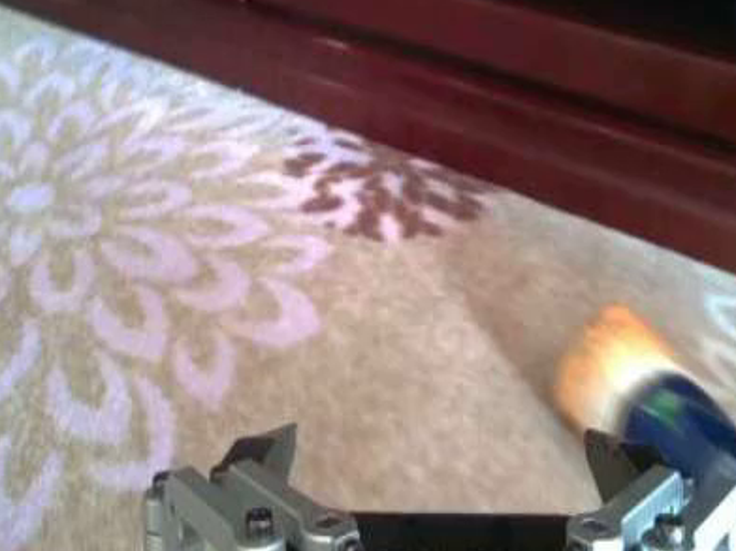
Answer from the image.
What's the camera's distance to the point at (558, 482) in cm?
Answer: 36.0 centimetres.
Tell me the distance from the viewpoint to the point at (413, 78). In cm, please.
Answer: 57.1 centimetres.
Give the depth of the point at (81, 260) relative to the camera. In cm, please.
Answer: 49.3 centimetres.
Estimate the camera's range to the point at (435, 550). In cm, please.
Answer: 13.0 centimetres.
